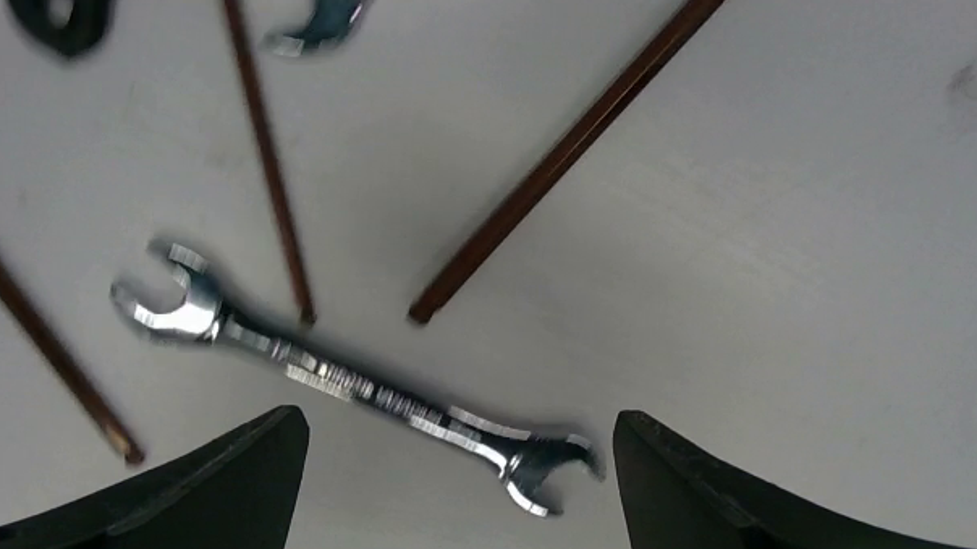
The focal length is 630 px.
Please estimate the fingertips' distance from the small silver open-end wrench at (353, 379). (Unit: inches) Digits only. 3.3
